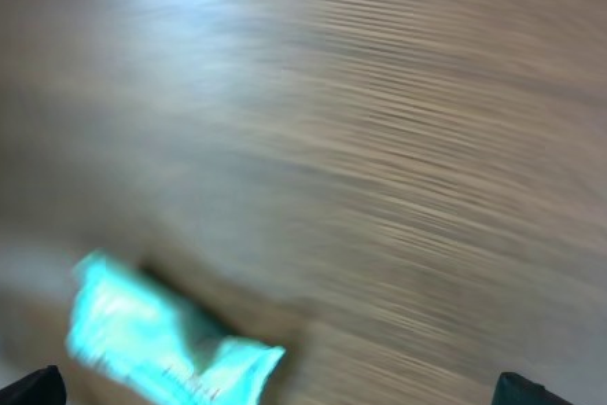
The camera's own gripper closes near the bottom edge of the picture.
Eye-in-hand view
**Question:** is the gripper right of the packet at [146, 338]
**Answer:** yes

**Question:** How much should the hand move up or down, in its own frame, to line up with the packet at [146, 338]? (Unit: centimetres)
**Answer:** down by 8.2cm

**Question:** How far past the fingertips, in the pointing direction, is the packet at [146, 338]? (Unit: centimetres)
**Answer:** 12.2cm

